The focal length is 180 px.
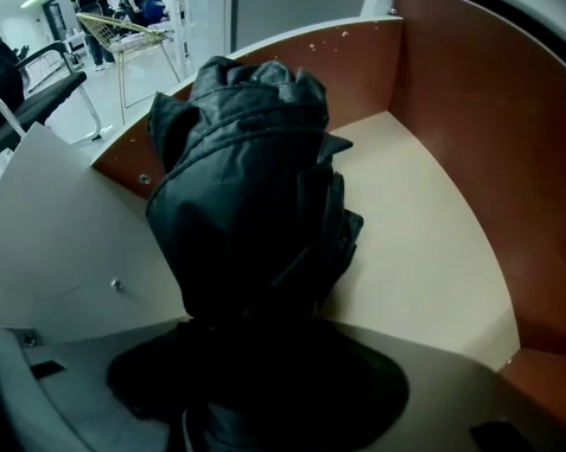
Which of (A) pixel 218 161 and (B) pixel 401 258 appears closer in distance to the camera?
(A) pixel 218 161

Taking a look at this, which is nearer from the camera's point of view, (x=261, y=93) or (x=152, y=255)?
(x=261, y=93)

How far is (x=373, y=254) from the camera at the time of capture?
0.409 feet

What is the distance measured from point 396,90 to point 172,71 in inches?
73.14

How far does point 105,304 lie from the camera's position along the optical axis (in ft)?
0.227

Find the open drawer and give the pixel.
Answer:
(436,261)

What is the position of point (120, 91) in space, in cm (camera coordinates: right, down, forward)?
(-128.1, -112.5, 89.8)

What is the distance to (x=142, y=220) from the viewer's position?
0.427 ft

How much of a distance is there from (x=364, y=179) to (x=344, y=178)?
0.055 feet

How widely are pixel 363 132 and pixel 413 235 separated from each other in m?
0.103

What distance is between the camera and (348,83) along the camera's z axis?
121 millimetres

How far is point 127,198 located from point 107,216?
0.031 m

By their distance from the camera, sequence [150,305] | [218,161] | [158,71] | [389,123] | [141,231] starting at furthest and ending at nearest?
1. [158,71]
2. [389,123]
3. [141,231]
4. [150,305]
5. [218,161]

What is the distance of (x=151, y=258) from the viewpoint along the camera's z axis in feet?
0.409

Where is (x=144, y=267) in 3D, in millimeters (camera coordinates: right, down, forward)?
(-107, 33, 113)

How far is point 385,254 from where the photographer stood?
12.3 cm

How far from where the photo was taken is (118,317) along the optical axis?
0.243ft

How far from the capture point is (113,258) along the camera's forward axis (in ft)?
0.288

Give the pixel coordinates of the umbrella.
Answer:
[247,215]
